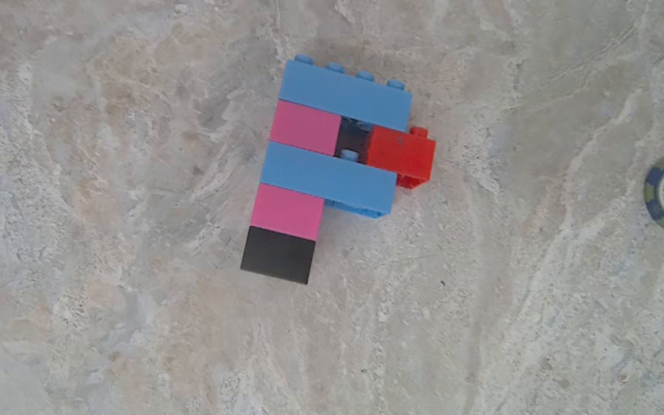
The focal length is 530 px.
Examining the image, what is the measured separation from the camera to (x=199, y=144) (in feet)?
0.914

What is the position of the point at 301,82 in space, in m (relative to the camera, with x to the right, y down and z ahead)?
(-0.015, -0.057, 0.256)

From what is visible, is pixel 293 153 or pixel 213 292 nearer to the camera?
pixel 293 153

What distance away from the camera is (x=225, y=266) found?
276 millimetres

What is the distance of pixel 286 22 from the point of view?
29.0 centimetres

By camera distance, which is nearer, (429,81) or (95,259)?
(95,259)

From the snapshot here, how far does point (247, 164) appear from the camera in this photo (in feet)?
0.923

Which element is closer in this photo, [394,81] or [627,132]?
[394,81]

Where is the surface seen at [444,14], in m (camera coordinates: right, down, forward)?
(0.064, -0.104, 0.301)

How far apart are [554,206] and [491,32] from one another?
0.099 metres

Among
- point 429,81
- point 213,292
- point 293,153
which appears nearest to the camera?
point 293,153

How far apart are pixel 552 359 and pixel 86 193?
25.7 centimetres

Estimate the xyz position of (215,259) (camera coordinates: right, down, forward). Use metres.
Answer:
(-0.060, 0.024, 0.276)

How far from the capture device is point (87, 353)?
0.869ft

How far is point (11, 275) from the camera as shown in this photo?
263 mm

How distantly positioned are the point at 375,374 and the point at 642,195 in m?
0.179

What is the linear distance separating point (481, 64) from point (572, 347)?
0.152m

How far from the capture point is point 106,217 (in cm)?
27.1

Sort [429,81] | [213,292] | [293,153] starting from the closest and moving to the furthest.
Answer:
[293,153], [213,292], [429,81]

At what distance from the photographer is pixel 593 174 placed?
30.4 centimetres

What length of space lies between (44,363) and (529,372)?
0.246 metres

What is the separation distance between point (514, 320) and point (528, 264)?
29mm

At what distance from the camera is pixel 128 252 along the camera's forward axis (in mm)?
271
